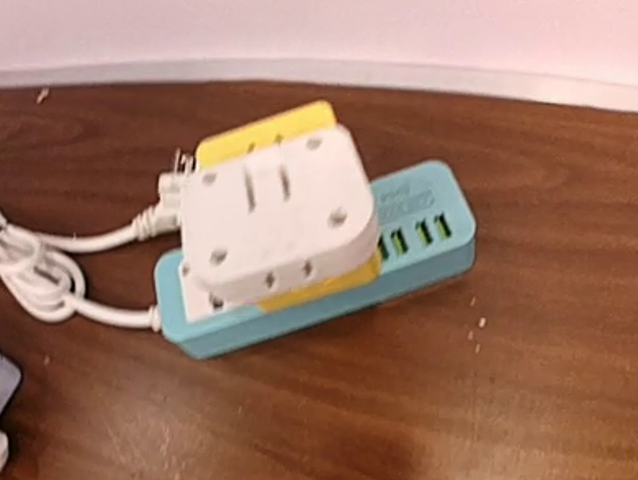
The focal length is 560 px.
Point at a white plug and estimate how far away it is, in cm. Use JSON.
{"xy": [280, 218], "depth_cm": 18.0}
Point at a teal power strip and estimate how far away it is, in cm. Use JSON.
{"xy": [426, 218], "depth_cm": 25.5}
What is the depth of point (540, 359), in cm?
23.9
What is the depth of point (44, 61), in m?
0.460
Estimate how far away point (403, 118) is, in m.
0.323
